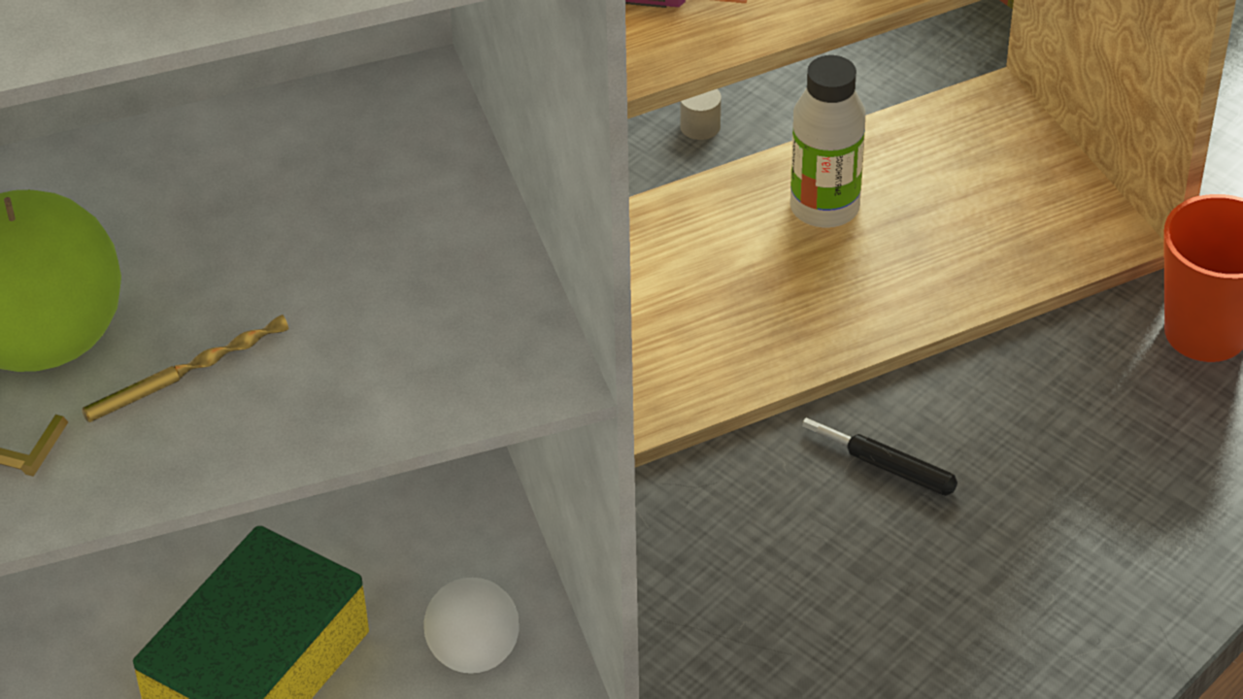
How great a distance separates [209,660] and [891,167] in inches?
28.71

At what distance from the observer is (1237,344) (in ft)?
5.442

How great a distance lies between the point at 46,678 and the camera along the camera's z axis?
123.7cm

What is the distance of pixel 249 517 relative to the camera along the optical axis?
130.1cm

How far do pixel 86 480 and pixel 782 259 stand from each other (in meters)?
0.759

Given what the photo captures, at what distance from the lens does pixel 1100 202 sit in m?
1.749

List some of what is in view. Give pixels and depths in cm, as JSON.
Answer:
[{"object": "bottle", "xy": [827, 145], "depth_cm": 168.6}, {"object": "cylinder", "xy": [701, 116], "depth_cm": 179.9}]

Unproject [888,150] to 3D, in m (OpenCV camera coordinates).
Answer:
(0.174, -0.130, 1.786)

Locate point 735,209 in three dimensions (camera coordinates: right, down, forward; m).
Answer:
(0.073, -0.090, 1.750)

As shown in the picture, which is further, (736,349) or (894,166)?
(894,166)

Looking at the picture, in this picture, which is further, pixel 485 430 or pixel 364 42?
pixel 364 42

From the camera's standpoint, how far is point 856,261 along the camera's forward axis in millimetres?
1715

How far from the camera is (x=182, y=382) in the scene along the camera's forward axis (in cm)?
106.4

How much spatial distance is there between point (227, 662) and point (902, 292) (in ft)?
2.088

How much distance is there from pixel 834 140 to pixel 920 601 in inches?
12.12

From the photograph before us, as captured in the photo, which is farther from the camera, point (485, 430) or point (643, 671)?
point (643, 671)

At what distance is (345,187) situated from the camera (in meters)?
1.139

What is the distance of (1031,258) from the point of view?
67.50 inches
